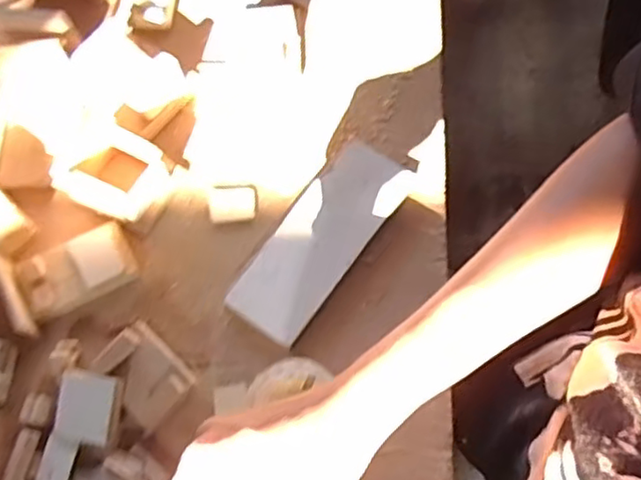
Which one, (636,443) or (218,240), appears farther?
(218,240)

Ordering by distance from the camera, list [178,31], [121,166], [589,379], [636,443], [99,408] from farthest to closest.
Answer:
[178,31], [121,166], [99,408], [589,379], [636,443]

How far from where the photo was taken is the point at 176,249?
0.571m

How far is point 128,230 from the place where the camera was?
0.567m

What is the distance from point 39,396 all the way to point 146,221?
0.547 ft

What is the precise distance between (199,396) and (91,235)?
170 millimetres

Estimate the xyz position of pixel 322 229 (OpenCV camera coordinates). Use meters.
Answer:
(0.002, -0.009, 0.560)

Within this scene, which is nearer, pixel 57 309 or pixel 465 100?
pixel 57 309

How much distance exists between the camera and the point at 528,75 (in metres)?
1.557

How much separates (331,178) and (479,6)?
121.9cm

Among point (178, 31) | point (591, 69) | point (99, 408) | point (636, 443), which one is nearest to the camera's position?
point (636, 443)

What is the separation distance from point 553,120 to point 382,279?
1189 millimetres

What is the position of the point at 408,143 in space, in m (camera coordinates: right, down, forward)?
(0.081, -0.089, 0.602)

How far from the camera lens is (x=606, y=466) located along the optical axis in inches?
10.96

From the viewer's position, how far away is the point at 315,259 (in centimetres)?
55.3

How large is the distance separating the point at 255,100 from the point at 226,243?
5.76 inches

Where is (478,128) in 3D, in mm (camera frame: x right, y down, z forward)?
(384, -270, 1581)

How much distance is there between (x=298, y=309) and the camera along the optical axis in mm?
538

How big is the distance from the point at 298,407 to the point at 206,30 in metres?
0.464

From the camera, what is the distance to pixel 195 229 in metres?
0.576

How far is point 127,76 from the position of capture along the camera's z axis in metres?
0.591

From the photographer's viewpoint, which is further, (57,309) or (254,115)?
(254,115)

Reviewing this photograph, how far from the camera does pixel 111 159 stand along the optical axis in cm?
57.0
